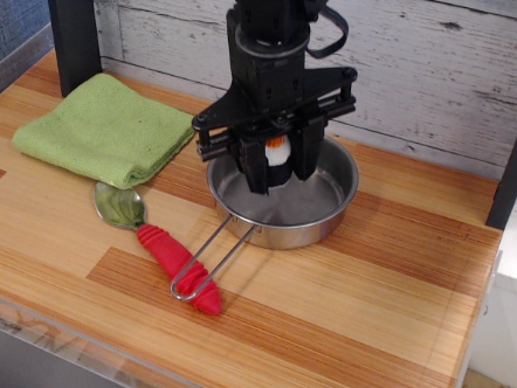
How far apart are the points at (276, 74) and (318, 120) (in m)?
0.049
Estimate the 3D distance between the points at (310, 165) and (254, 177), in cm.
3.9
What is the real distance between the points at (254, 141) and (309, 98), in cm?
4.0
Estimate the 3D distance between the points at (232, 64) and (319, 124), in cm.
6.3
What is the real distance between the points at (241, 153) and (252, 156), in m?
0.007
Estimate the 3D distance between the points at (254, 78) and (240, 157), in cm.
5.3
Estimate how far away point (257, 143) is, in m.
0.415
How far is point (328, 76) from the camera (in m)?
0.420
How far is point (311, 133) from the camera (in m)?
0.426
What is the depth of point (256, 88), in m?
0.393
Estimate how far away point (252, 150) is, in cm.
41.8
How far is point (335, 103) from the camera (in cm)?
43.1
